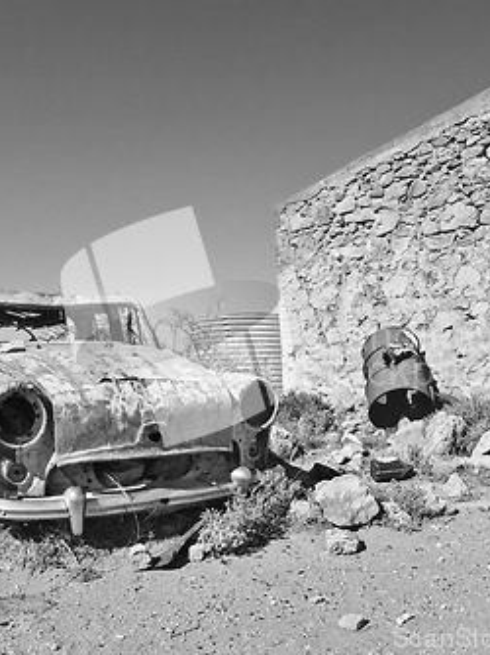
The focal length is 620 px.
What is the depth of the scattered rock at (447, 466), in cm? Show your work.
Opposite edges: (430, 468), (464, 467)
Actual size: about 28.9 cm
Size in pixels = sqrt((464 - 430)^2 + (468 - 467)^2) = 34 px
Depth = focal length * actual size / size in pixels = 620 * 28.9 / 34 = 527.0 cm
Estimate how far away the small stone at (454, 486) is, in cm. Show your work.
Opposite edges: (449, 475), (467, 497)
Actual size: about 21.3 cm
Size in pixels = sqrt((467 - 449)^2 + (497 - 475)^2) = 28 px
Depth = focal length * actual size / size in pixels = 620 * 21.3 / 28 = 471.6 cm
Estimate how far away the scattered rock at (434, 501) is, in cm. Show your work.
Opposite edges: (428, 482), (435, 516)
Actual size: about 23.7 cm
Size in pixels = sqrt((435 - 428)^2 + (516 - 482)^2) = 35 px
Depth = focal length * actual size / size in pixels = 620 * 23.7 / 35 = 419.8 cm
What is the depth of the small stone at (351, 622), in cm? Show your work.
Opposite edges: (338, 621), (369, 623)
Actual size: about 14.0 cm
Size in pixels = sqrt((369 - 338)^2 + (623 - 621)^2) = 31 px
Depth = focal length * actual size / size in pixels = 620 * 14.0 / 31 = 280.0 cm
